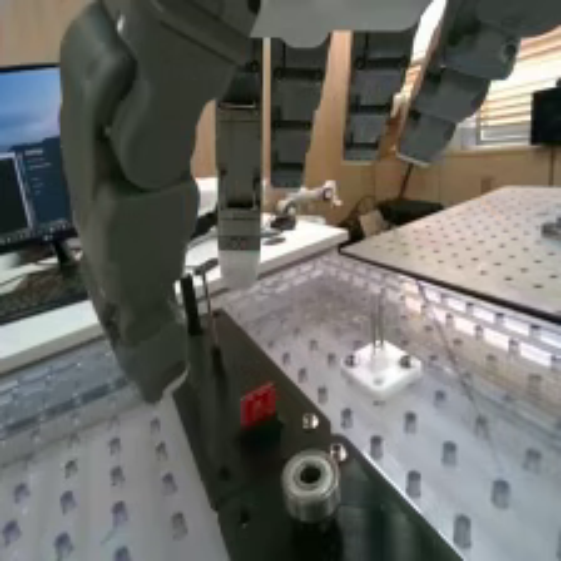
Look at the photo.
Input: the depth at the white block @ (381,366)?
Output: 21.5 cm.
Input: how far the pcb board @ (259,404) from the knurled metal knob @ (311,487)
Output: 5.5 cm.
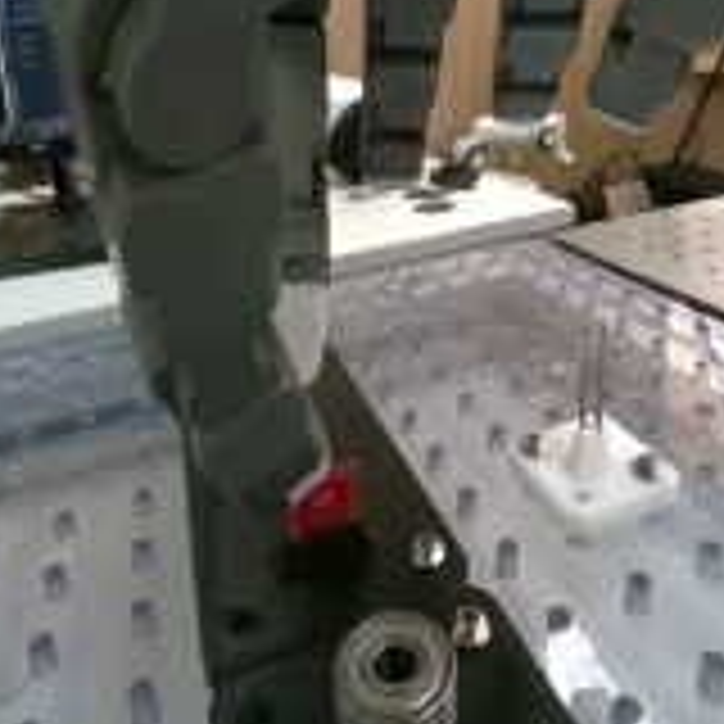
Input: the depth at the spot at pixel (459,608)?
Output: 14.9 cm.
Input: how far the round metal fitting @ (395,685) from the white block @ (595,477)
Output: 9.8 cm.
